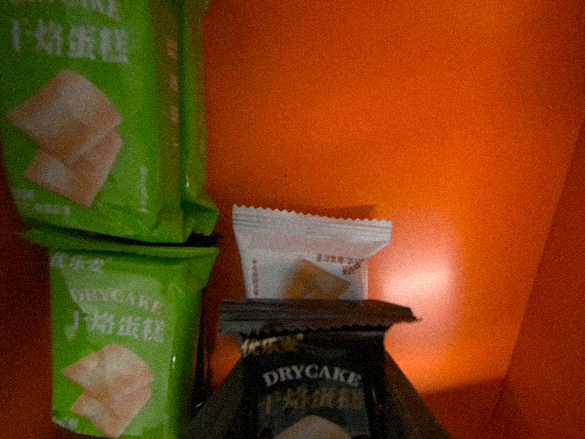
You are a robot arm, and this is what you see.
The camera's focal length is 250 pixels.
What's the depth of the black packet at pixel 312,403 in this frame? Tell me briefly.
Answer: It's roughly 65 mm from the lens.
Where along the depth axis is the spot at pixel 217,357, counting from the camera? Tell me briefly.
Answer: Depth: 114 mm.
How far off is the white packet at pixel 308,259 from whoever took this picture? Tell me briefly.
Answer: Somewhere near 89 mm.
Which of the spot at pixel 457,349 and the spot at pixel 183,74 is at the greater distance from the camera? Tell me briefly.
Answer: I'd go with the spot at pixel 457,349.
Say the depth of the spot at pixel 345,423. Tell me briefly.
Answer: The depth is 64 mm.
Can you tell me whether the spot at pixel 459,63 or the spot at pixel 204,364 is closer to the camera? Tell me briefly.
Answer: Should be the spot at pixel 459,63.
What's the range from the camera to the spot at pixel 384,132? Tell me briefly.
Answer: The spot at pixel 384,132 sits about 89 mm away.
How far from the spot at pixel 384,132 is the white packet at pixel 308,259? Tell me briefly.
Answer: It's about 52 mm.
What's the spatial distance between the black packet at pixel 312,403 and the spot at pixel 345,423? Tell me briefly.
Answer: Straight line: 10 mm.
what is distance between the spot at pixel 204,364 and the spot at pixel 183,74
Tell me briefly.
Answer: It's about 100 mm.
